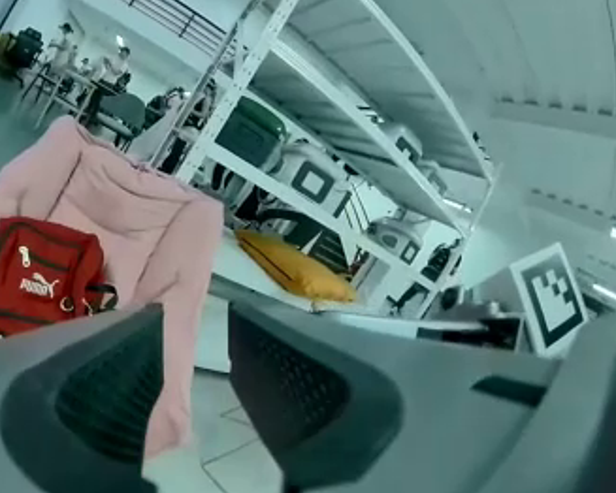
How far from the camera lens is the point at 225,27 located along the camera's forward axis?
16.094 feet

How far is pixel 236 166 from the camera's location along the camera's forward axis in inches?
35.28

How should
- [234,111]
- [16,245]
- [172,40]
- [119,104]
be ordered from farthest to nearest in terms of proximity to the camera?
1. [172,40]
2. [119,104]
3. [234,111]
4. [16,245]

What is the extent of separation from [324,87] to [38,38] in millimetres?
5069

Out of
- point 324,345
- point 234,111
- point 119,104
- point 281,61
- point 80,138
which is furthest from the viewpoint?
point 119,104

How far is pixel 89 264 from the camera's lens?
53.3 cm

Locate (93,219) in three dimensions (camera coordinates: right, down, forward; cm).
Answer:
(-60.5, -4.8, 66.6)

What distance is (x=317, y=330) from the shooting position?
10.1 centimetres

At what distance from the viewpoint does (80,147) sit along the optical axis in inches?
24.22

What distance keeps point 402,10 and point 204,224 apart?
230.6 cm

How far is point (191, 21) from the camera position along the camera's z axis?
4.462 m

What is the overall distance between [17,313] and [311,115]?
1.459 metres

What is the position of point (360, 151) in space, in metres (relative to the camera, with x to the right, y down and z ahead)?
(0.311, -0.507, 1.594)

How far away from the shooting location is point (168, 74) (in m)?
4.698

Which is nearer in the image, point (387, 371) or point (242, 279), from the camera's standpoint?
point (387, 371)

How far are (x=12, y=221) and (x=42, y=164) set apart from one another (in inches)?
7.73

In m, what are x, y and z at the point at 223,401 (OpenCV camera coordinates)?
(-0.334, 0.735, 1.284)

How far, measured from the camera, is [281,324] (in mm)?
103

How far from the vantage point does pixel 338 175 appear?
1.420 meters

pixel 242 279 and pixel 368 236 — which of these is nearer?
pixel 242 279

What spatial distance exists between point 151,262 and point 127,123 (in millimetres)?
2075

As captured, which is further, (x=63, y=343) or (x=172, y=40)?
(x=172, y=40)

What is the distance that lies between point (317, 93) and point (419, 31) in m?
1.812
